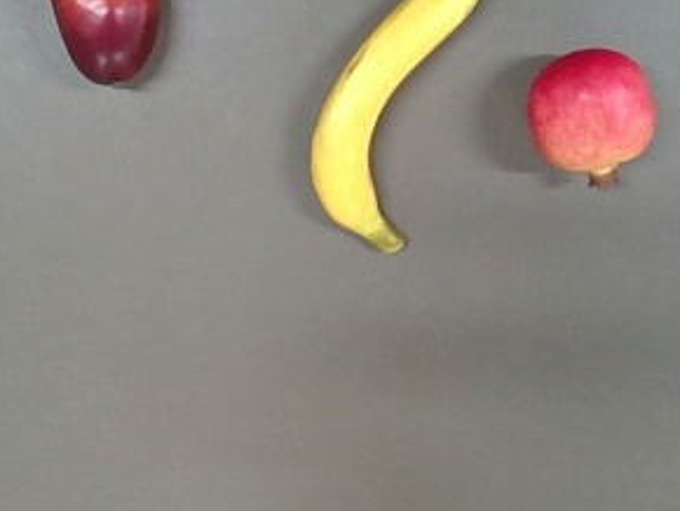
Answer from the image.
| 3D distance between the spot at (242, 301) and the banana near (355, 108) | 16.1 cm |
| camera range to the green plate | green plate not found |
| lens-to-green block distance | green block not visible |
